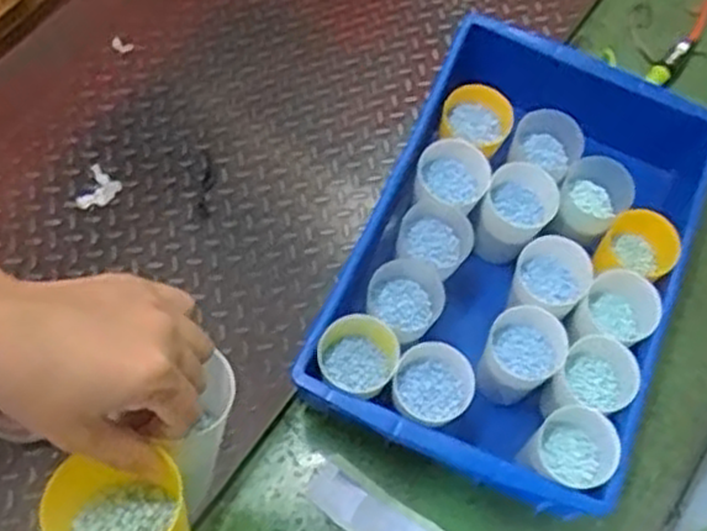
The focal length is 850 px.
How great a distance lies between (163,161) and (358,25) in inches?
18.91

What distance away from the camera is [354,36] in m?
1.60

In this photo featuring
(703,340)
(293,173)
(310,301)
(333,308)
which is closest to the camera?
(333,308)

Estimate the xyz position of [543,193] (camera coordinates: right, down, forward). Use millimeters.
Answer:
(176, -67, 778)

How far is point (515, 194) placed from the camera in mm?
791

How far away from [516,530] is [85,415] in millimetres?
469

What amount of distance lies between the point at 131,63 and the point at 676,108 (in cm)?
102.1

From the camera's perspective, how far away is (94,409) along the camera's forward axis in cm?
38.3

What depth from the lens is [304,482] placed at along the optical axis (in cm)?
75.4

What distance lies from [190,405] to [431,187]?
1.434 ft

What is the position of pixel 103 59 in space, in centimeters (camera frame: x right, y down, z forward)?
(-45.0, -37.0, 154.8)

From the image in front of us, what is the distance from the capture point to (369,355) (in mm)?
719

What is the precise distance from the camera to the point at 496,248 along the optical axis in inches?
31.13

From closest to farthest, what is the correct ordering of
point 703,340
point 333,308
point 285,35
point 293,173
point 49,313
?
point 49,313 < point 333,308 < point 703,340 < point 293,173 < point 285,35

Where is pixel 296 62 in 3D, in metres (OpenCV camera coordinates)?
(-0.104, -0.373, 1.564)

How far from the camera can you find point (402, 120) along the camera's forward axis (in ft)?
4.81

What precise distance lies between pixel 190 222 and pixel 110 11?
1.687ft

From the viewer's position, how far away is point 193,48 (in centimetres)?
159.0

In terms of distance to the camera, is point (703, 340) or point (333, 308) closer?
point (333, 308)

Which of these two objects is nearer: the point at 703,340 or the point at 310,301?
the point at 703,340

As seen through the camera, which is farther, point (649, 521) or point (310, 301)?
point (310, 301)

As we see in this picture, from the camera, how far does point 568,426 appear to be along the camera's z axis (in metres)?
0.69

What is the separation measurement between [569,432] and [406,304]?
0.17 metres
